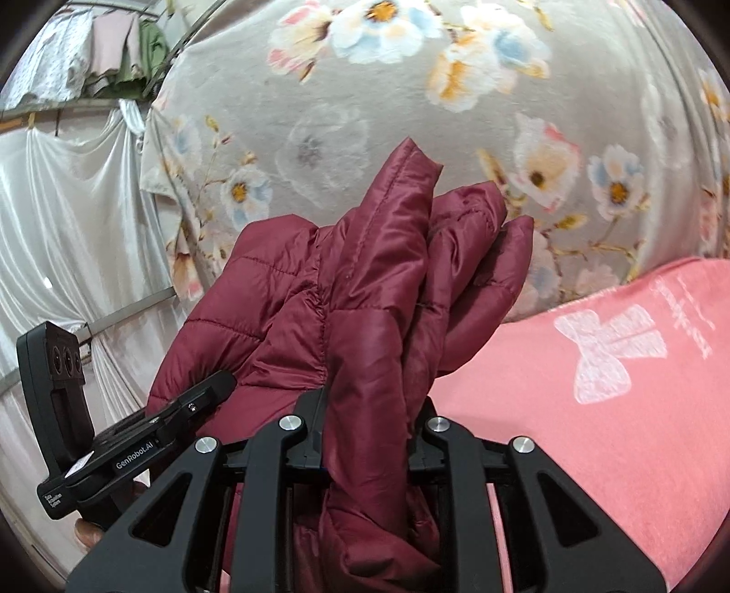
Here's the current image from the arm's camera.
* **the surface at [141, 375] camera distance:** 559 millimetres.
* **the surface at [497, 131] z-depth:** 405 millimetres.
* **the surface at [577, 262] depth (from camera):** 478 millimetres.
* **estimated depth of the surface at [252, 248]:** 194 millimetres.
